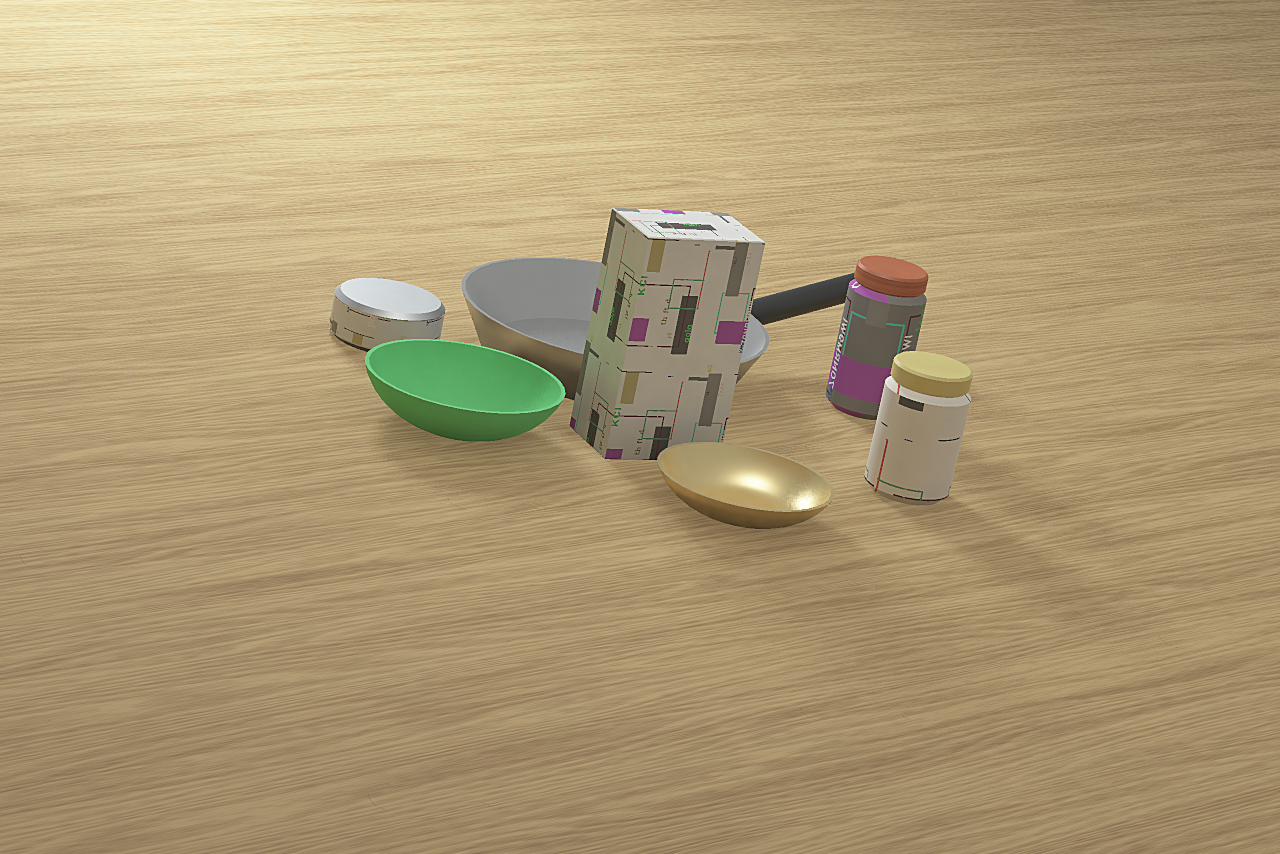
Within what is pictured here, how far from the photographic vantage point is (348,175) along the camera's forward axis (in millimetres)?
3483

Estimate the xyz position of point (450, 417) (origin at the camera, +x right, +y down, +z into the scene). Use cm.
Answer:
(-13.3, -0.7, 287.2)

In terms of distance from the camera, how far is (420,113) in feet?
12.175

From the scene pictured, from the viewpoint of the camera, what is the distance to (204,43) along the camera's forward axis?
3796 mm

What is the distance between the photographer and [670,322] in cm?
291.6

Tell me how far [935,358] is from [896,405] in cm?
5.3

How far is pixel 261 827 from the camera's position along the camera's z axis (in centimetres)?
226.8

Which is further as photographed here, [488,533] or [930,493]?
[930,493]

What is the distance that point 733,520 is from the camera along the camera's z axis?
2.834m

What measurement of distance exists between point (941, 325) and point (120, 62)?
0.809m

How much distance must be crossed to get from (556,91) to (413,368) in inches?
36.90

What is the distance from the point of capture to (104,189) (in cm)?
331.5

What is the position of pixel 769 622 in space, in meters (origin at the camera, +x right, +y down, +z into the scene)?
(0.086, 0.129, 2.701)

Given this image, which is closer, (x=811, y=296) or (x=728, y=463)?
(x=728, y=463)

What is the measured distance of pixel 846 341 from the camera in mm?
3121

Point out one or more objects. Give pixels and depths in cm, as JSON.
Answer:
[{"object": "jar", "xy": [875, 331], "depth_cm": 310.5}]

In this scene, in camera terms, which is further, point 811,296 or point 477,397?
point 811,296

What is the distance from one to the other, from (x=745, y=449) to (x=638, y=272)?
6.01 inches
